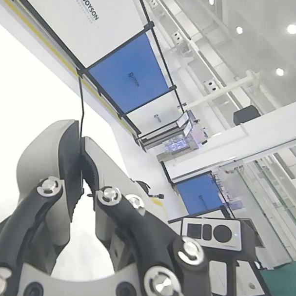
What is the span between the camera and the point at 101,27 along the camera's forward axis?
7.141 feet

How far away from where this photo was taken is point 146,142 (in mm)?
4496

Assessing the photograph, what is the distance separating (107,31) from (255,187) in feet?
15.299

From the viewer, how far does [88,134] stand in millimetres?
563

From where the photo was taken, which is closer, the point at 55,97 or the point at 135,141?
the point at 55,97

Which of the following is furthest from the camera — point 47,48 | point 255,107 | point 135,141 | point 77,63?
point 255,107

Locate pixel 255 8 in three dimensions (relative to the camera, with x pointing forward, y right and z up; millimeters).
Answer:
(4607, 1883, 2568)

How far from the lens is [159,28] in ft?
18.356

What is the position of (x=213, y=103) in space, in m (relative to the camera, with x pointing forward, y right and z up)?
(5.548, 1.390, 1.019)

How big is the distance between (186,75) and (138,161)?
2.798 metres

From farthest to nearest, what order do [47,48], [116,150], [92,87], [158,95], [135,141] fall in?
[135,141], [158,95], [92,87], [47,48], [116,150]

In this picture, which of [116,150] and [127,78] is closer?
[116,150]

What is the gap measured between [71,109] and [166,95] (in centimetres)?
339.6

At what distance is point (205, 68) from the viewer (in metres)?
5.647

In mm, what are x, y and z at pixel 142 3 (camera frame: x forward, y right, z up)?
(2224, -50, 1457)

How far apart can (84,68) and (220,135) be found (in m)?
3.193

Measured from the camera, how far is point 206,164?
481.9 centimetres

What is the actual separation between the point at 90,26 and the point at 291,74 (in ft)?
13.208

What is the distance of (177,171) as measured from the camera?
4.936m

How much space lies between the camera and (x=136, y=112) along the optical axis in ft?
12.717

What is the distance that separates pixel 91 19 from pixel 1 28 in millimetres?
2015

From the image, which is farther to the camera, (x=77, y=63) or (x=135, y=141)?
(x=135, y=141)

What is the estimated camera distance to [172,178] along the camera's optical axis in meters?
4.924
